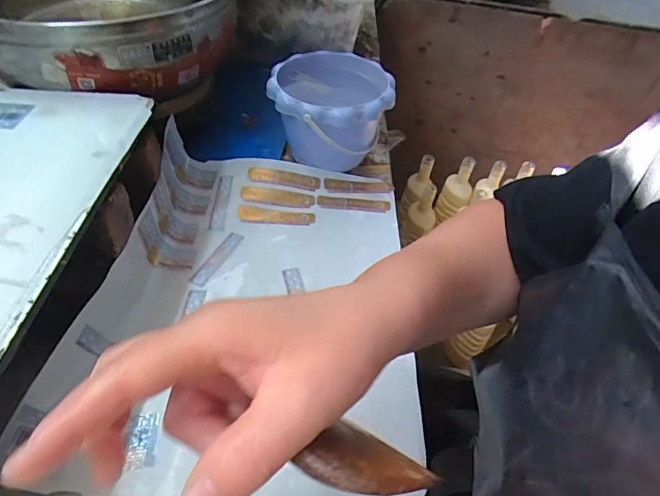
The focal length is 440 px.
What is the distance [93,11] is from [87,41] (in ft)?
0.806

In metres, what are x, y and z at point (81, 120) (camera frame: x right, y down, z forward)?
(-0.236, -0.120, 0.420)

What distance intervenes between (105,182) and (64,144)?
0.071 m

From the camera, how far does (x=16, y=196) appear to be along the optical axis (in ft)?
1.164

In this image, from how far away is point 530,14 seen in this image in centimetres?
122.0

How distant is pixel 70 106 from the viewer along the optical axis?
43.6 centimetres

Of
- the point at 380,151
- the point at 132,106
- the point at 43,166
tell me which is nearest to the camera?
the point at 43,166

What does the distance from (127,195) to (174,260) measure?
0.103 meters

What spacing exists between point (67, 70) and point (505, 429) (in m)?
0.486

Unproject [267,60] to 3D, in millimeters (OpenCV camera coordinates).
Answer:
(-106, -320, 757)

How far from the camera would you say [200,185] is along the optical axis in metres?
0.552

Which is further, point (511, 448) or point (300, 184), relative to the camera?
point (300, 184)

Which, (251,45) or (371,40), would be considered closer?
(251,45)

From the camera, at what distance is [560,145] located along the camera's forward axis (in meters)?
1.395

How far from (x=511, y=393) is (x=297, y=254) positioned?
29.8 cm

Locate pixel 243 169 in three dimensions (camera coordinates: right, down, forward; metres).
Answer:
(-0.110, -0.100, 0.563)

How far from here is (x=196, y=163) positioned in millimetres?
564

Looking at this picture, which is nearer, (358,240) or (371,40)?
(358,240)

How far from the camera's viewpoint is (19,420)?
32.0 cm

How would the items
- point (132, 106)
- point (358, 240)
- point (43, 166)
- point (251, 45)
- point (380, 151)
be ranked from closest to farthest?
point (43, 166) → point (132, 106) → point (358, 240) → point (380, 151) → point (251, 45)

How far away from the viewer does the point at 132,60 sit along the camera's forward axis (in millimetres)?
446

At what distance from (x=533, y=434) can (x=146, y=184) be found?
0.376 m

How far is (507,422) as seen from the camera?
0.778 ft
